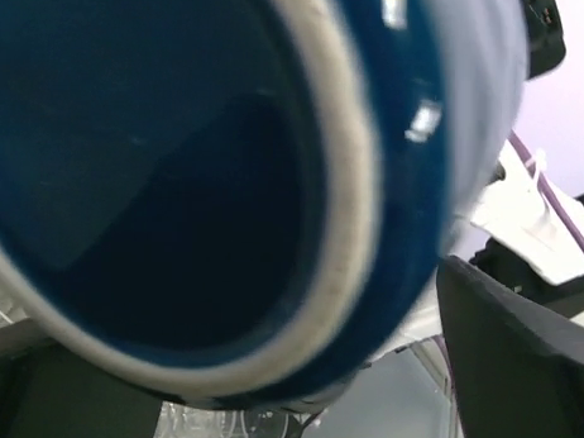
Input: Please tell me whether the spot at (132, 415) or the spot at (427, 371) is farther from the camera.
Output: The spot at (427, 371).
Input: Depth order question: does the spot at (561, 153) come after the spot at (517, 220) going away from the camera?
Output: Yes.
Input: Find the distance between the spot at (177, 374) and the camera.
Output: 2.9 in.
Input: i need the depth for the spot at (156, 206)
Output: 2.6 in.
